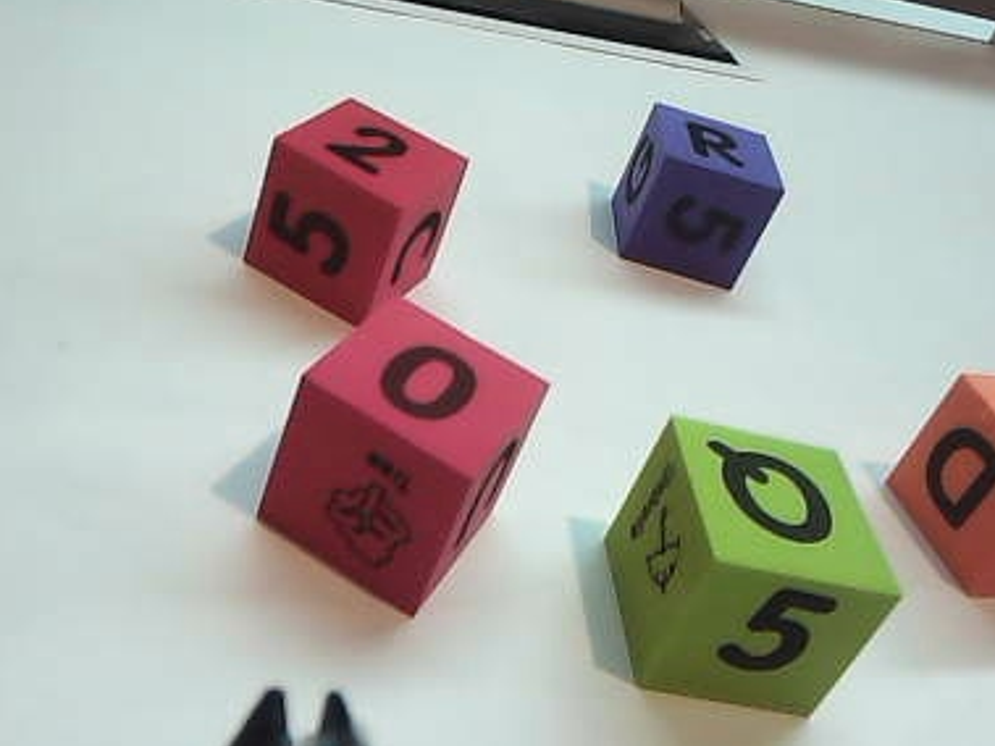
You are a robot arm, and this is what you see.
<question>Quick one: is the lime-green foam cube located at <752, 573> under 0.05 m wide? Answer in JSON.</question>
<answer>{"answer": false}</answer>
<question>How do the lime-green foam cube located at <752, 573> and the red cube located at <360, 190> compare, which is closer to the camera? Answer in JSON.</question>
<answer>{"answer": "lime-green foam cube"}</answer>
<question>The lime-green foam cube located at <752, 573> to the red cube located at <360, 190>, how far, in meters? Answer in JSON.</question>
<answer>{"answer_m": 0.166}</answer>
<question>how wide is the red cube located at <360, 190>, more than 0.1 m? Answer in JSON.</question>
<answer>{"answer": false}</answer>
